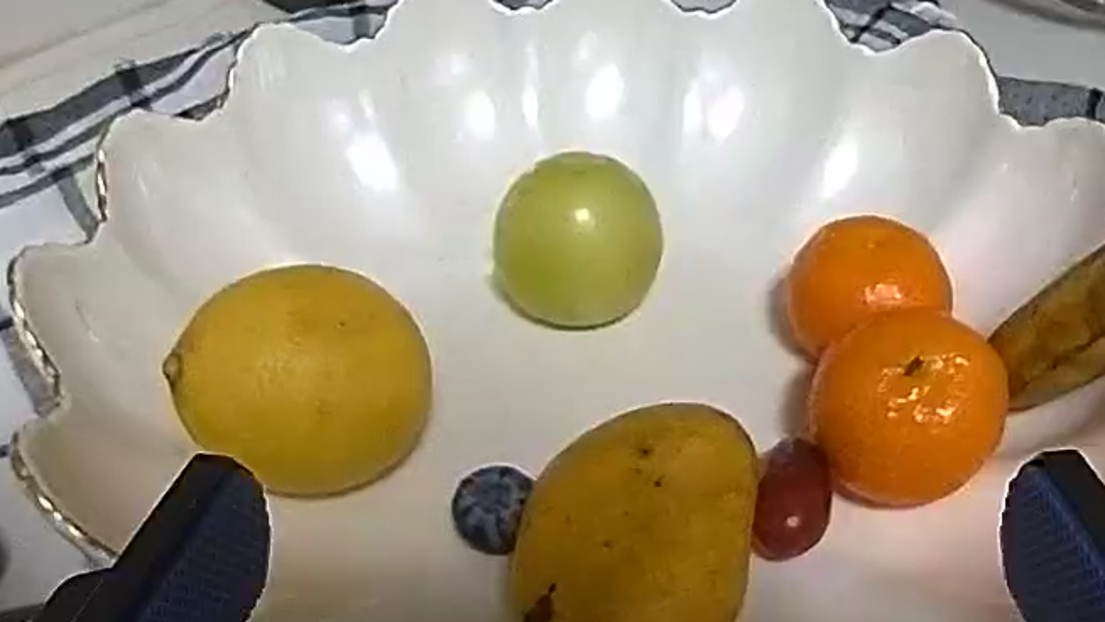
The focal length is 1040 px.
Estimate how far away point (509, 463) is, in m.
0.256
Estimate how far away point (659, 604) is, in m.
0.182
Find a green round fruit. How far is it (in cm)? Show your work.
Pixel: (576, 237)
Edges: (559, 330), (594, 155)
Apparent size = √((594 − 559)² + (330 − 155)²) = 178 px
Actual size ≈ 5.0 cm
Distance from the camera = focal length × actual size ÷ apparent size = 1040 × 5.0 ÷ 178 = 29.2 cm
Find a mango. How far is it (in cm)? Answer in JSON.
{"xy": [636, 548], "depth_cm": 19.1}
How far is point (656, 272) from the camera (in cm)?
31.9
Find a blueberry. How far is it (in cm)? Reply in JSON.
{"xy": [490, 506], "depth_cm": 22.7}
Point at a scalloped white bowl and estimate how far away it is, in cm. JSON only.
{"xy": [619, 60], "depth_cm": 35.5}
